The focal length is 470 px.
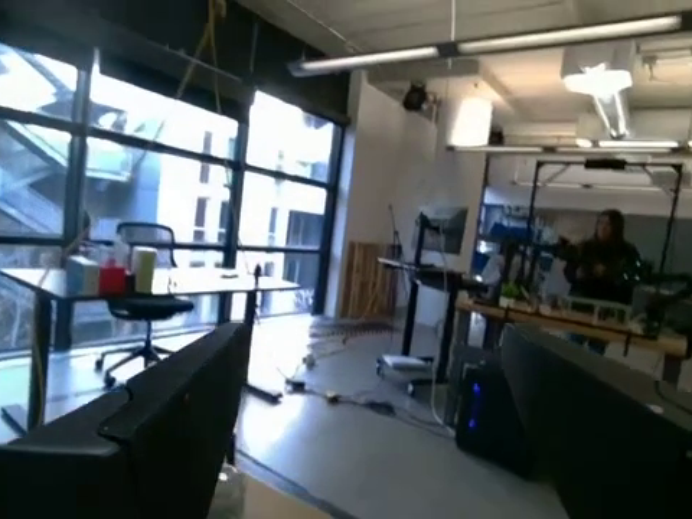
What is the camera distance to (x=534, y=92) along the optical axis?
4.675 m

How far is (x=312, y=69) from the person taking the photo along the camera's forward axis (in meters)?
3.868

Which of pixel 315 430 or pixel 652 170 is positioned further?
pixel 652 170

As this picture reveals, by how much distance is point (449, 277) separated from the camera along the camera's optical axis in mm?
3499

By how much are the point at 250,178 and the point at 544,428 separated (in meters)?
4.798

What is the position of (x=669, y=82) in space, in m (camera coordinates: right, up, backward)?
(2.779, 1.518, -4.015)

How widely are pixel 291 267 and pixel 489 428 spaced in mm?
3111

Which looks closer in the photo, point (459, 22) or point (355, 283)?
point (459, 22)

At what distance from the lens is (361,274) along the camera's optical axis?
18.031 feet

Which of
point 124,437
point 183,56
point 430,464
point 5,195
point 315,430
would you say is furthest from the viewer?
point 183,56

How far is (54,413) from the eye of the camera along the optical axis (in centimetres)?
250.9

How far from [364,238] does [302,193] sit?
2.875ft

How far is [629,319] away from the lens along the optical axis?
2825mm

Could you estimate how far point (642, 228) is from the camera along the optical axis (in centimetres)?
398.6

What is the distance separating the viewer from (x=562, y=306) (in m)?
3.113

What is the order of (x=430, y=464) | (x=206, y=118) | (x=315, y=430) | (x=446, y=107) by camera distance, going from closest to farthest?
(x=430, y=464), (x=315, y=430), (x=206, y=118), (x=446, y=107)

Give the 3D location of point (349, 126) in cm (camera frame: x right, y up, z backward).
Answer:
(3.9, 147.9, -518.5)

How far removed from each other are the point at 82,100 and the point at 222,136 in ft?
4.135

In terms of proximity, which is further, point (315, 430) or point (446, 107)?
point (446, 107)

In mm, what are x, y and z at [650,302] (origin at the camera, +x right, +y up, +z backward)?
(1815, -253, -2787)

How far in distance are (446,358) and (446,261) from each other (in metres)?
0.757

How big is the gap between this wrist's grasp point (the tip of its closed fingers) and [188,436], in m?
0.050

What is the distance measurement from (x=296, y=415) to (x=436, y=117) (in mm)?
3817

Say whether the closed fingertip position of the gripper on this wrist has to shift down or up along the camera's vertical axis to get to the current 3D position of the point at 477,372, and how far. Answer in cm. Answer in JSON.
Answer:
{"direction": "down", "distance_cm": 64.5}

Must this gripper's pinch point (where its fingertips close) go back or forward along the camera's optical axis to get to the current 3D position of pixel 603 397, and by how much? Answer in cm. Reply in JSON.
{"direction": "back", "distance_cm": 3.6}

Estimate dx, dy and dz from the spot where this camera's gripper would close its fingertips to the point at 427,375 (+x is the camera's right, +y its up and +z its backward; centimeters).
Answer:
(63.9, -90.6, -362.4)

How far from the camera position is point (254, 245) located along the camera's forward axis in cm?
484.2
